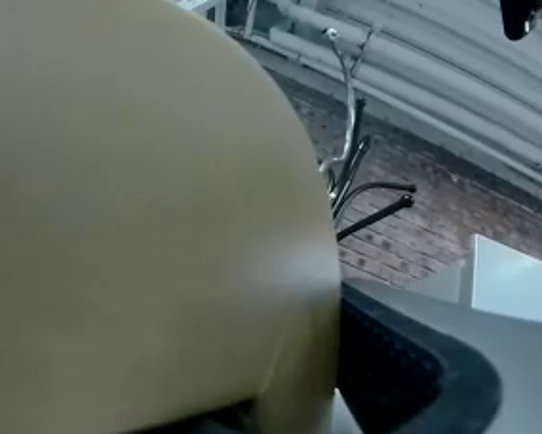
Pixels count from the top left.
From where the camera is, is point (444, 48) the more distant one compared to point (246, 8)?
[A] No
[B] Yes
A
Of point (493, 39) and point (335, 198), which one is farther from the camera?
[A] point (493, 39)
[B] point (335, 198)
A
Tell me how far into the scene point (447, 271) sits, measured from the camera.
[A] 1.9 feet
[B] 0.7 feet
[C] 1.2 feet
A
Let me know the depth of point (533, 98).
[A] 8.6 feet
[B] 4.1 feet
[C] 17.9 feet
[D] 2.0 feet
B
Camera distance of point (512, 229)?
[A] 9.3 feet
[B] 4.2 feet
B
Determine the distance from point (493, 39) to point (512, 229).
[A] 5.4 feet
[B] 3.6 feet
[C] 2.4 feet
B
